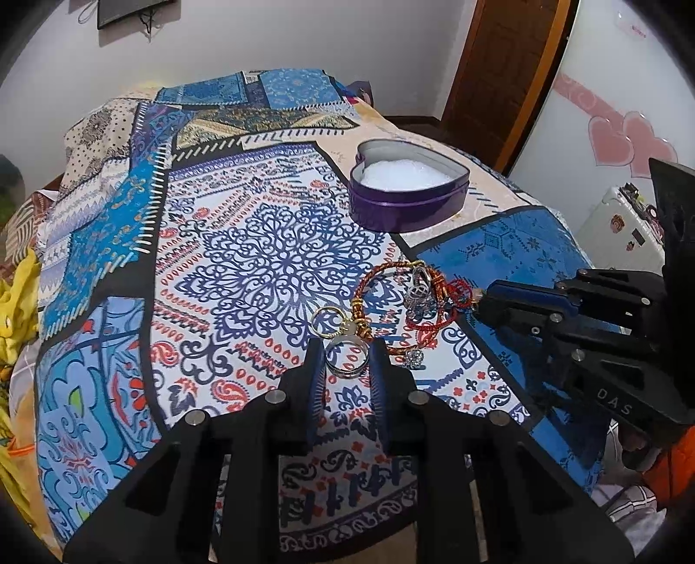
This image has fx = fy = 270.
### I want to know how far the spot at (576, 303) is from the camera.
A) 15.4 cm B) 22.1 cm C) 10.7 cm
C) 10.7 cm

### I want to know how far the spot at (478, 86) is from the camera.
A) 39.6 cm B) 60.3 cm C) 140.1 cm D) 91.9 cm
C) 140.1 cm

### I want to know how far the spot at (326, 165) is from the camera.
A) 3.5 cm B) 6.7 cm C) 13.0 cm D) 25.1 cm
D) 25.1 cm

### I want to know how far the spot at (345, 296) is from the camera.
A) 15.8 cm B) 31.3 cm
A) 15.8 cm

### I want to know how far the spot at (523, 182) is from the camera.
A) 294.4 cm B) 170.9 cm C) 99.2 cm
C) 99.2 cm

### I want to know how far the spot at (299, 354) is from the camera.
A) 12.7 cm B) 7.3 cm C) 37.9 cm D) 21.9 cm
A) 12.7 cm

